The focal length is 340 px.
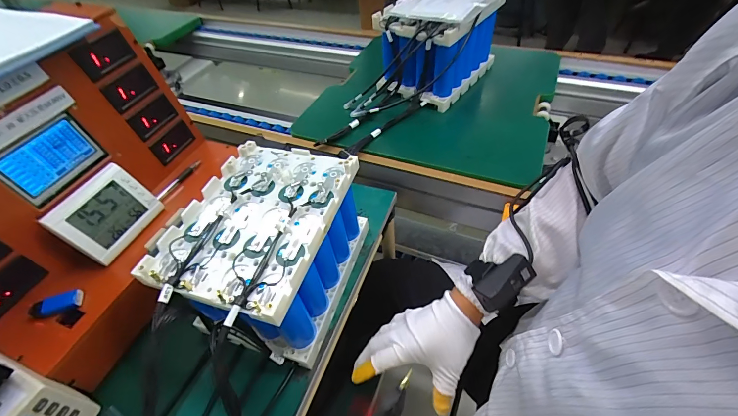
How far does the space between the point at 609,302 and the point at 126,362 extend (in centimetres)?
56.4

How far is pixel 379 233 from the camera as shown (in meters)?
0.60

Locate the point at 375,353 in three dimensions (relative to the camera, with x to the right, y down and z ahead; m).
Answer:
(0.008, 0.177, 0.420)

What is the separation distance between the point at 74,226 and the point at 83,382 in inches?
7.60

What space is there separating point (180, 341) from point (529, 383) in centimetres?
44.0

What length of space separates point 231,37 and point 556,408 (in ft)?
4.37

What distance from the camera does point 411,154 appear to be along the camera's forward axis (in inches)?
29.62

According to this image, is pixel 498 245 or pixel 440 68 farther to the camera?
pixel 440 68

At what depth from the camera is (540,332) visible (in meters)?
0.31

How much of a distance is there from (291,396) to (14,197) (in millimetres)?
414

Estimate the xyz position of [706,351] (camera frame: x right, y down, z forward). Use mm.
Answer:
(158, 67, 161)

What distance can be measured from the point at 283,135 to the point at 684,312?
684mm

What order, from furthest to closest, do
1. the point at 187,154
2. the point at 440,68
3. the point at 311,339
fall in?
the point at 440,68
the point at 187,154
the point at 311,339

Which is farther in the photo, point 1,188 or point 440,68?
point 440,68

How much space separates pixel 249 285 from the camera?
353 mm

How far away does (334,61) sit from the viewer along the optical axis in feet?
3.51

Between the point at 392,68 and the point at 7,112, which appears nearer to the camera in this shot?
the point at 7,112

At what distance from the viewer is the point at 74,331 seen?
0.42 metres

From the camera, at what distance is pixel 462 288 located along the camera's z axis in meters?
0.42

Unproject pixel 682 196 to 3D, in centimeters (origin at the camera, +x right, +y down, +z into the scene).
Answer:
(18.0, -0.6, 19.7)

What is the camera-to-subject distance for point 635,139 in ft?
1.02

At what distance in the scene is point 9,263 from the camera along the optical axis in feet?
1.37

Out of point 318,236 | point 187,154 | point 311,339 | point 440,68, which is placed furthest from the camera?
point 440,68
